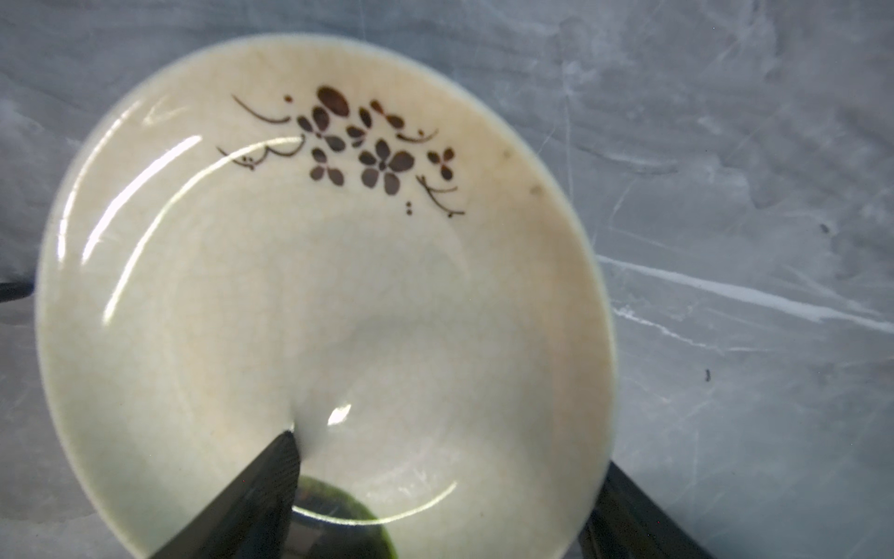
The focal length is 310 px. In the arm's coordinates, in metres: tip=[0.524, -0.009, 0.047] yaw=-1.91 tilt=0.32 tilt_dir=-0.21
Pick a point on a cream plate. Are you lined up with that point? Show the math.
Cream plate: at (368, 179)
Where the gripper would land: (436, 392)
Error right in the picture ≈ -0.018 m
Error up in the picture ≈ 0.074 m
Picture right, in the arm's axes = (cos(yaw), sin(yaw)) = (cos(-1.91), sin(-1.91)) = (-0.333, -0.943)
Picture up, in the arm's axes = (-sin(yaw), cos(yaw)) = (0.943, -0.333)
Move = error right * picture right + error up * picture up = -0.018 * (-0.333, -0.943) + 0.074 * (0.943, -0.333) = (0.076, -0.008) m
New position = tip + move = (0.524, -0.009) + (0.076, -0.008) = (0.600, -0.017) m
Length of the move = sqrt(0.076^2 + (-0.008)^2) = 0.076 m
Lined up (within 0.02 m)? 0.076 >= 0.02, so no
